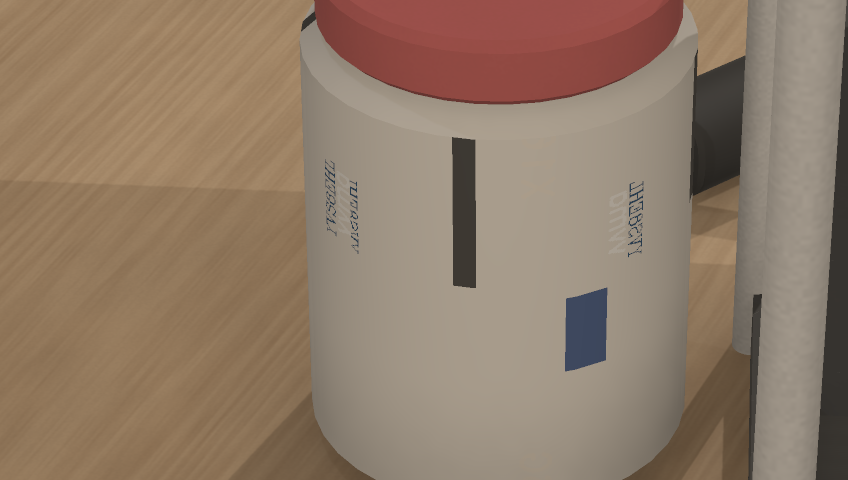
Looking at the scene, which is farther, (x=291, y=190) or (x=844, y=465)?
(x=291, y=190)

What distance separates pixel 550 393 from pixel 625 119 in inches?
2.57

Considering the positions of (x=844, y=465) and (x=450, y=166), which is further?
(x=450, y=166)

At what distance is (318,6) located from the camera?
72.2 cm

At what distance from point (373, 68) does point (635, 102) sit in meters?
0.05

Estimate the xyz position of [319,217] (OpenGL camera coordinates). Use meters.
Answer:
(-0.022, 0.005, -0.742)

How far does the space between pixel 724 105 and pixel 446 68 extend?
0.17 meters

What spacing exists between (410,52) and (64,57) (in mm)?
244

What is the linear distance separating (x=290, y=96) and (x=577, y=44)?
22.0 cm

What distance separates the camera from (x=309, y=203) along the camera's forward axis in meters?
0.75

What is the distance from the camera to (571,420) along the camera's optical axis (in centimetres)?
74.4

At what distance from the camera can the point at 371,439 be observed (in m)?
0.76

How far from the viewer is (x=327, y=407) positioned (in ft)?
2.52

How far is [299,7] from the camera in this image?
94.6 centimetres

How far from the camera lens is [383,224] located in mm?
723

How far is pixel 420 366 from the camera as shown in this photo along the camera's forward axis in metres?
0.74

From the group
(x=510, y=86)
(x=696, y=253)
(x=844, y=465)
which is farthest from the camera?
(x=696, y=253)

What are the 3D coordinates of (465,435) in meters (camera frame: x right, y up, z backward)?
(0.009, -0.041, -0.744)

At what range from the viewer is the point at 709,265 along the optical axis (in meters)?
0.84

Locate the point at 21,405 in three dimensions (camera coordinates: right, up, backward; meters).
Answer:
(-0.091, -0.038, -0.796)

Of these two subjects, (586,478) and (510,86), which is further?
(586,478)

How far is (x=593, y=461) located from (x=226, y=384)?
9.6 cm

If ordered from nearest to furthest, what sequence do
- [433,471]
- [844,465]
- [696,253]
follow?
[844,465]
[433,471]
[696,253]
